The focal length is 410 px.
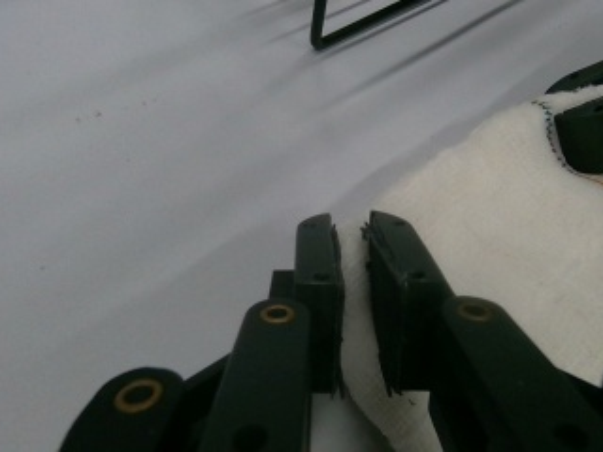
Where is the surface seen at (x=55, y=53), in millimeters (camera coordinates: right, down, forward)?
(-87, -61, 145)

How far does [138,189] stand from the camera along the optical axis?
0.123 metres

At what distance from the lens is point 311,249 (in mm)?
85

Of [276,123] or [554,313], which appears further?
[276,123]

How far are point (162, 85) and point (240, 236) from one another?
0.215 ft

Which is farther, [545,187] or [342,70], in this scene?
[342,70]

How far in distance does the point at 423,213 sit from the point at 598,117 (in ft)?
0.191

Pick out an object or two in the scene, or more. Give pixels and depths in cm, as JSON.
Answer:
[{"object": "cloth", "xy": [515, 247], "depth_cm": 9.8}]

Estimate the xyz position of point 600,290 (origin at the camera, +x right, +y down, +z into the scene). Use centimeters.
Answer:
(6.9, 1.5, 9.3)

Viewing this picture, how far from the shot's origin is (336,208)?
0.419ft

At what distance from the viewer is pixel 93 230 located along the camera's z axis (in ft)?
0.378

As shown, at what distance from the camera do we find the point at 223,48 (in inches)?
6.17

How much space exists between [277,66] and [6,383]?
0.128 m

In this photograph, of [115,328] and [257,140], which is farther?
[257,140]

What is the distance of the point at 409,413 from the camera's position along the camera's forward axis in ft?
0.270

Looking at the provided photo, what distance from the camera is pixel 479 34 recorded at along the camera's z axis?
7.12 inches

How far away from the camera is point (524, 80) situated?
169 mm

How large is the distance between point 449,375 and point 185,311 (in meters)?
0.069
